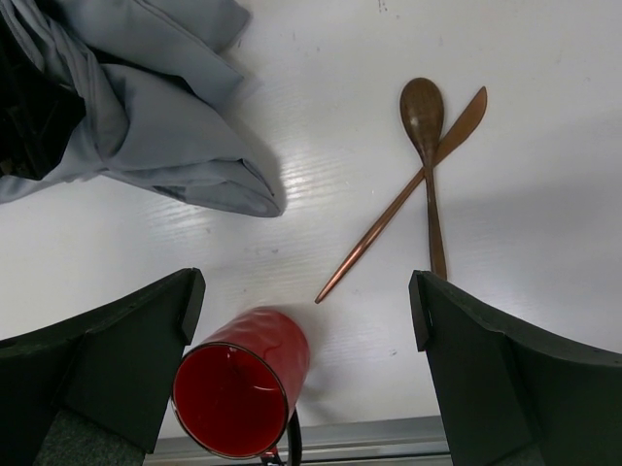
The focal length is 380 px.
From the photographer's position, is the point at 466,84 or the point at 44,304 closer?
the point at 466,84

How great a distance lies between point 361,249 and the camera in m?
0.312

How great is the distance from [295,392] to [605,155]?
28.3cm

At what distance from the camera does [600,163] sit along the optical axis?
0.893 feet

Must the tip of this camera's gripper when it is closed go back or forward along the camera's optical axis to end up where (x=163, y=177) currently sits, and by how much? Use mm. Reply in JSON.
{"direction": "forward", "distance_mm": 127}

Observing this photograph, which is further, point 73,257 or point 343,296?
point 73,257

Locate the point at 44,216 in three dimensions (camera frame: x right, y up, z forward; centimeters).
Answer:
(-27.2, 1.4, 37.2)

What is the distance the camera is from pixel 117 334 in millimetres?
93

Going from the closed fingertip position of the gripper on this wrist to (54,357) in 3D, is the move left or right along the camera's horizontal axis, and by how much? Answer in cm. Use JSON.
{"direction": "left", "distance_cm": 4.5}

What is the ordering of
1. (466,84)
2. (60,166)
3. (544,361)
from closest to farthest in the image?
(544,361)
(466,84)
(60,166)

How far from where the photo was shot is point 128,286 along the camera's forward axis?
14.31 inches

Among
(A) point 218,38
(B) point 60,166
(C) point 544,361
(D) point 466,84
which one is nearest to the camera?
(C) point 544,361

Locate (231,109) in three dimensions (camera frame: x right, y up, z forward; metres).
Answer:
(-0.074, 0.102, 0.320)

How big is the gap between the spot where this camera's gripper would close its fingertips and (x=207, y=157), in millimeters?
158

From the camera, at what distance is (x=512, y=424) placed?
0.075 meters

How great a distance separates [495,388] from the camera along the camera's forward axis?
8.2cm

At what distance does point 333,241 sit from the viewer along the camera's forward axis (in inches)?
12.58

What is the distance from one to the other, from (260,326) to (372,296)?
95 millimetres

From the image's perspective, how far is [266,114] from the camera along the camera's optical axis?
1.037ft

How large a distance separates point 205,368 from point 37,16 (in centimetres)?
30.3

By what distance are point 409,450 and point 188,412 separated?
194 mm

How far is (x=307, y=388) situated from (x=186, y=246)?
0.170 meters

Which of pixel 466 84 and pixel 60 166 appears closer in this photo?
pixel 466 84

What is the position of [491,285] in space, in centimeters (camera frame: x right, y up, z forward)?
(13.5, -4.4, 29.9)

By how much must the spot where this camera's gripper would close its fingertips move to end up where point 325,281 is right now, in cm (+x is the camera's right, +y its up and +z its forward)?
(1.0, -2.4, 17.7)

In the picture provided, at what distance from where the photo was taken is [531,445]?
2.76 inches
